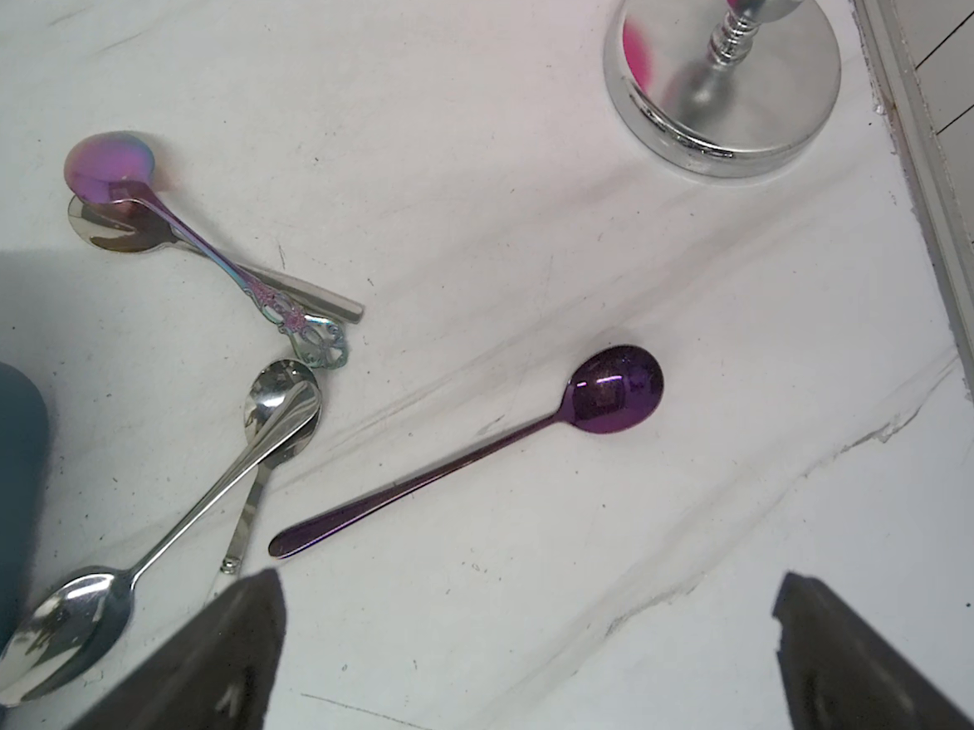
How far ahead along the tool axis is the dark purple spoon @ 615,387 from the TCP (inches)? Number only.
6.6

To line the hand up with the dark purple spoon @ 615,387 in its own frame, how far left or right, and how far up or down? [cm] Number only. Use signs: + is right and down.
4.2, 7.7

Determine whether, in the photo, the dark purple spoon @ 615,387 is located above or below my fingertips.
above

